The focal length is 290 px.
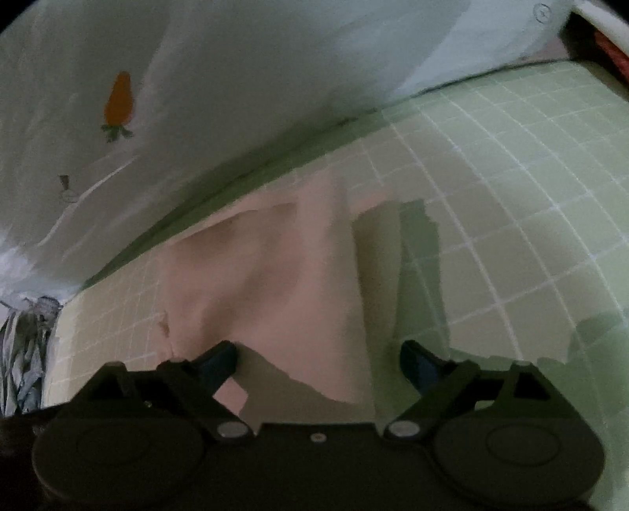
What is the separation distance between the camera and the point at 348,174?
248mm

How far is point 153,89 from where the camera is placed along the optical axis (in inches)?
7.15

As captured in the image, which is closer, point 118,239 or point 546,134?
point 546,134

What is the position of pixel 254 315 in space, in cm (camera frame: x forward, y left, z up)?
(13.5, 3.2, -2.0)

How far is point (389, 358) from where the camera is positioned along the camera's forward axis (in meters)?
0.139

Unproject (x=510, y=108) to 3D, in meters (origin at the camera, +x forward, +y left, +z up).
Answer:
(0.207, -0.182, 0.160)

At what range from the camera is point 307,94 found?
0.804ft

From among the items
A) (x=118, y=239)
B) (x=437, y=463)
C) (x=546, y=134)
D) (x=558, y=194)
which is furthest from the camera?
(x=118, y=239)

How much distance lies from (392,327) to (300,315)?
5.4 cm

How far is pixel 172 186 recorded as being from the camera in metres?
0.288

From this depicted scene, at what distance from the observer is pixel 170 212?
1.093 feet

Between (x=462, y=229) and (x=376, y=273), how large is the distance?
0.214 ft

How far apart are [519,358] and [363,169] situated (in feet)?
0.631

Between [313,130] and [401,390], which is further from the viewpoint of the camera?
[313,130]

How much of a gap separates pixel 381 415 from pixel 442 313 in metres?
0.064

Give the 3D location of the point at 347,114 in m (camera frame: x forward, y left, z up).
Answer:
(0.289, -0.028, 0.175)

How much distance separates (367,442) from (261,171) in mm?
318

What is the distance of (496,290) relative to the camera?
0.459 feet

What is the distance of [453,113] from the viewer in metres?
0.235

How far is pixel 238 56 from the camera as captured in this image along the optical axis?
18.5cm

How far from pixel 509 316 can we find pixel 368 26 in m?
0.255

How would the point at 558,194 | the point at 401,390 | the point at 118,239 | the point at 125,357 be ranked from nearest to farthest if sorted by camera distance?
the point at 401,390 → the point at 558,194 → the point at 125,357 → the point at 118,239

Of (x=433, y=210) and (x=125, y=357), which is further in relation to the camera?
(x=125, y=357)
